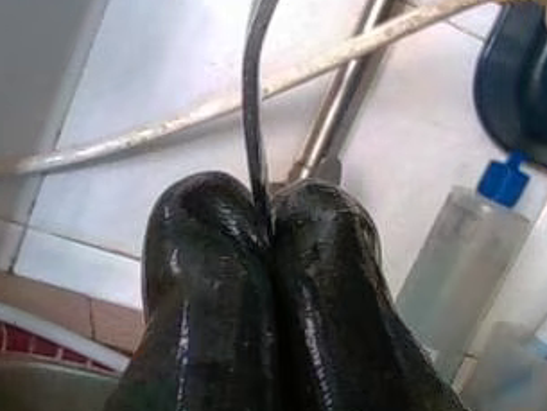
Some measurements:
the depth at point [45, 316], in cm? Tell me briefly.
From the lens, point [45, 316] is about 45.8 cm away.
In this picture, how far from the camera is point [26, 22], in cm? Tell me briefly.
The camera is separated from point [26, 22] by 44.3 cm.
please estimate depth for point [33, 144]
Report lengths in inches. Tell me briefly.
Point [33, 144] has a depth from the camera of 18.4 in.
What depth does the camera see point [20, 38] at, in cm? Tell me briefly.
Point [20, 38] is at a depth of 44.5 cm.
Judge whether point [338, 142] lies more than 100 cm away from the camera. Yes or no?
no
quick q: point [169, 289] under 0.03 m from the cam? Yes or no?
no
